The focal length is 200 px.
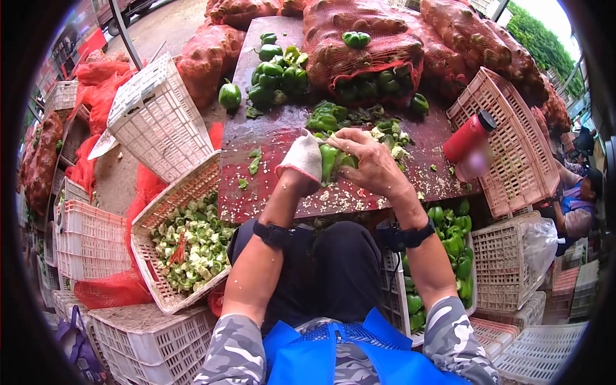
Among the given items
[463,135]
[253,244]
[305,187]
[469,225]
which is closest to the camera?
[253,244]

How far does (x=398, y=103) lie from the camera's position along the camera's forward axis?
626 mm

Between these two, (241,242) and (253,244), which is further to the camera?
(241,242)

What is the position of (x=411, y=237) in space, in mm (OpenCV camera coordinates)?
(164, 86, 313)

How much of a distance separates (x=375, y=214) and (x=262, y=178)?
49.5 cm

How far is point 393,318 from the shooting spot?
0.539 metres

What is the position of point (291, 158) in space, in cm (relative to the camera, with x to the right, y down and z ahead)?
(-4.8, -5.2, 34.7)

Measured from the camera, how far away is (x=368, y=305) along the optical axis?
365mm

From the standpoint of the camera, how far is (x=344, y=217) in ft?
2.784

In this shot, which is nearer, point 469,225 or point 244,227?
point 244,227

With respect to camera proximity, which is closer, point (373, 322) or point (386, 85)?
point (373, 322)

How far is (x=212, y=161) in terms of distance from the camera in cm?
60.5

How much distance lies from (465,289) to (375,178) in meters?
0.609

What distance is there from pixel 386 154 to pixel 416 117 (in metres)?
0.437

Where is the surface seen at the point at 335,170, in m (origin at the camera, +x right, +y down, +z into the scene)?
(0.032, -0.033, 0.369)

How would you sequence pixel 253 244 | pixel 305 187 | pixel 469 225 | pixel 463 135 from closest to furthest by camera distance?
1. pixel 253 244
2. pixel 305 187
3. pixel 463 135
4. pixel 469 225

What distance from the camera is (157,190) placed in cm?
68.1

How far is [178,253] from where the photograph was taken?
0.532 m

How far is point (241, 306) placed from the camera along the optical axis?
270 mm

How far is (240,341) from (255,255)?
0.147 meters

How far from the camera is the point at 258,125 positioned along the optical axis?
1.846 feet

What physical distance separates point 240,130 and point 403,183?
0.480m

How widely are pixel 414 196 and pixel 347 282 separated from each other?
215mm
